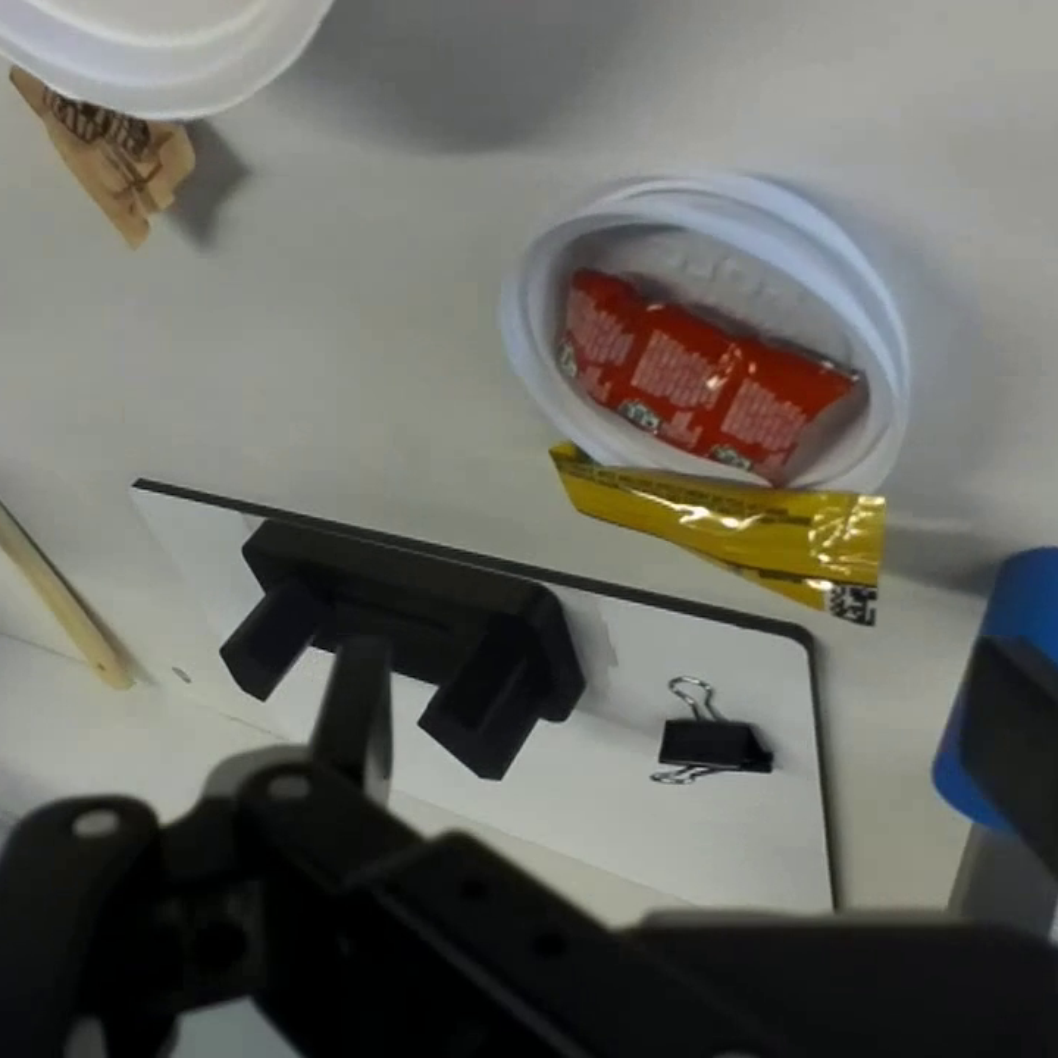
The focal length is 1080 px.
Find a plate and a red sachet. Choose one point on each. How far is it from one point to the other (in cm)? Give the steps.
Plate: at (736, 272), depth: about 22.6 cm
Red sachet: at (698, 376), depth: about 24.3 cm
Offset across the image: about 2.0 cm
Depth offset = 24.3 - 22.6 = 1.7 cm
Distance = sqrt(offset across the image^2 + depth offset^2) = sqrt(2.0^2 + 1.7^2) = 2.6 cm
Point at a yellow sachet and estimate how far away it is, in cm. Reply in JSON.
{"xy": [757, 529], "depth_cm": 25.9}
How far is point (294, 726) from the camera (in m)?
0.590
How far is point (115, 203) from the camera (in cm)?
32.1
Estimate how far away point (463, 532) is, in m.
0.370
